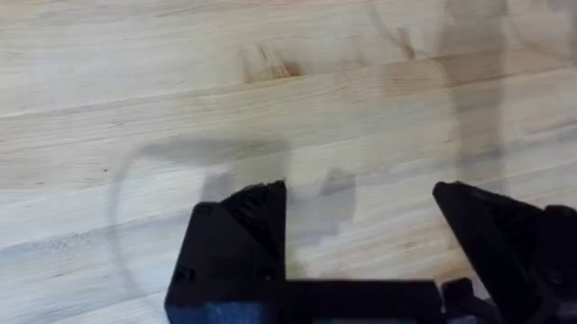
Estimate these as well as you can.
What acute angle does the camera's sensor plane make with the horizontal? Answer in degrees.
Around 12°
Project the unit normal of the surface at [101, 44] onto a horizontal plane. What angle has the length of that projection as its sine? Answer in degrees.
Around 0°
